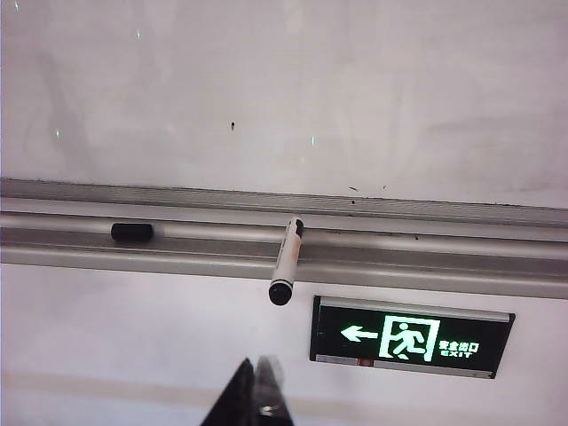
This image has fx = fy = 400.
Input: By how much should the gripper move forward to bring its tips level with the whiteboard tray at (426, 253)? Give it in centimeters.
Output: About 21.7 cm
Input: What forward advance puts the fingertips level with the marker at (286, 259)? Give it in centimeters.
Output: About 16.6 cm
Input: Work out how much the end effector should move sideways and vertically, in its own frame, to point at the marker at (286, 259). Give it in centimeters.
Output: Right: 0.3 cm, down: 9.9 cm
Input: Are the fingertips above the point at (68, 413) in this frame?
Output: Yes
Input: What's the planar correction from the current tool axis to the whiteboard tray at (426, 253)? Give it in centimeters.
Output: Right: 12.2 cm, down: 13.0 cm
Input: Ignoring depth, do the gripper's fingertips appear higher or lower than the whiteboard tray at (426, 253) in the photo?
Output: Lower
